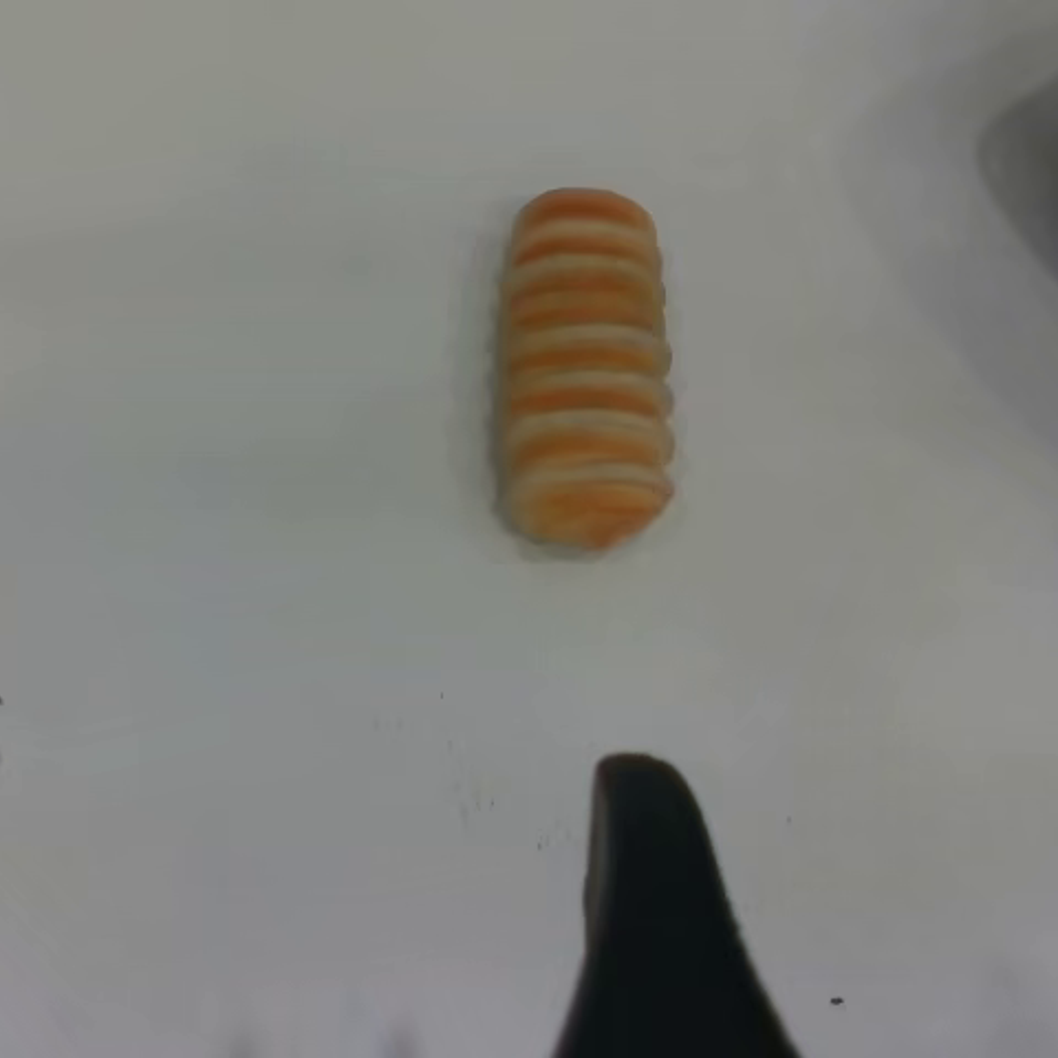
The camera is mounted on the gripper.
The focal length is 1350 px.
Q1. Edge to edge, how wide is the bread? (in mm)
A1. 62

